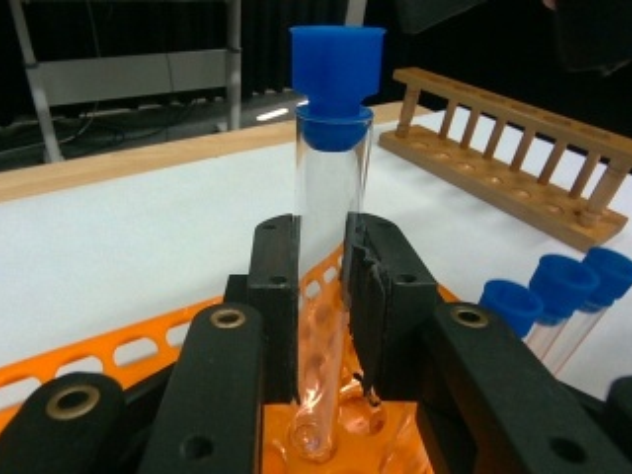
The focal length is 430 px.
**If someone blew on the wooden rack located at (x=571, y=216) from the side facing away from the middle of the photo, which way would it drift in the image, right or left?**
Left.

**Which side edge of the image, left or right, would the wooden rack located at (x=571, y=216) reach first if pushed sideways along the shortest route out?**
Right.

